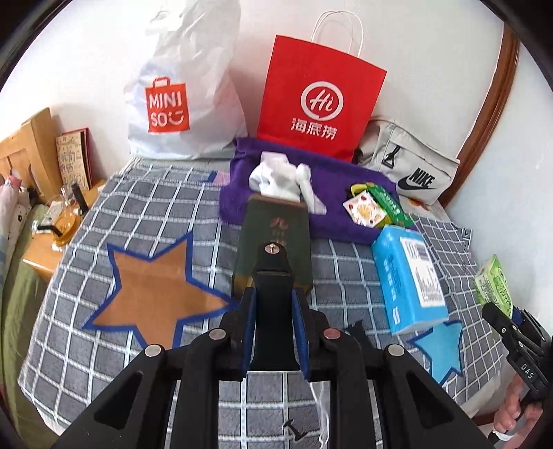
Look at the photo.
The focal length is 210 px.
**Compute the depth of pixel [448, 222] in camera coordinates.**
Somewhere near 18.6 in.

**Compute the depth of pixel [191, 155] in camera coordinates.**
Somewhere near 14.4 in.

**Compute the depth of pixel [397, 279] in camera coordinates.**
Somewhere near 9.9 in.

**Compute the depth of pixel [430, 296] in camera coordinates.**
Somewhere near 8.8 in.

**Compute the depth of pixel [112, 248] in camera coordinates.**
Somewhere near 9.1 in.

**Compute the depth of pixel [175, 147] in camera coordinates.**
Somewhere near 13.5 in.

